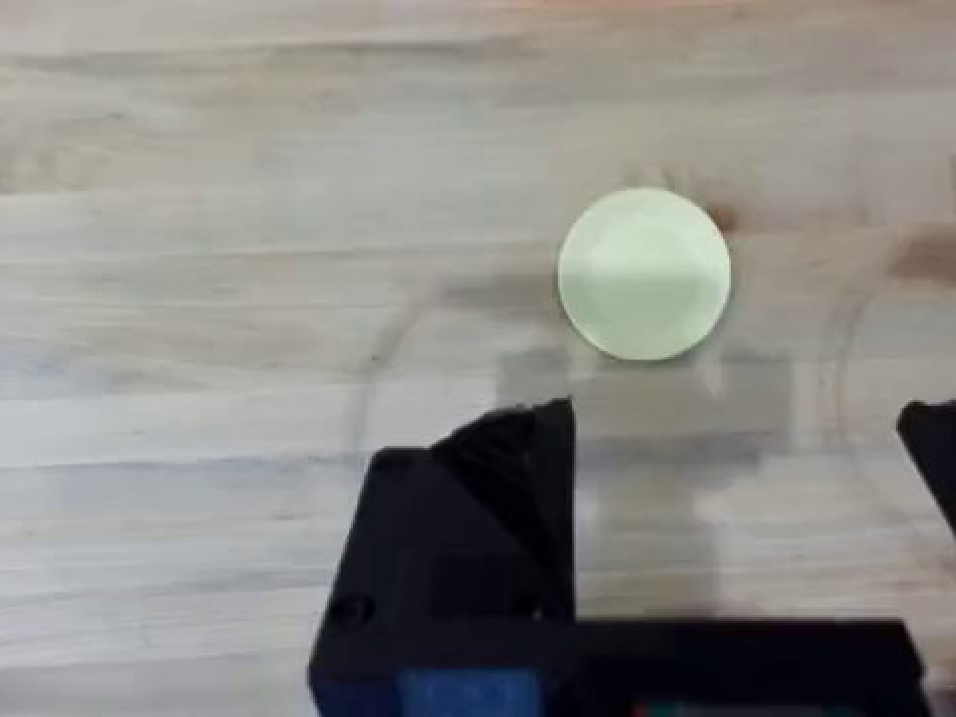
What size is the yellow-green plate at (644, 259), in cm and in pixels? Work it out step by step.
Actual span ≈ 11.5 cm
Edges: (558, 274), (729, 274)
Span in the image = 729 − 558 = 171 px
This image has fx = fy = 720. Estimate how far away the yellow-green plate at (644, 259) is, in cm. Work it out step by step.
Depth = focal length × actual span / span in the image = 720 × 11.5 / 171 = 48.4 cm
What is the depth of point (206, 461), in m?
0.492
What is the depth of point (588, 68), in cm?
48.6
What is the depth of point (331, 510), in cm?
49.5
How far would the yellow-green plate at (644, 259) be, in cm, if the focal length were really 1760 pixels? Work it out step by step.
Depth = focal length × actual span / span in the image = 1760 × 11.5 / 171 = 118.4 cm
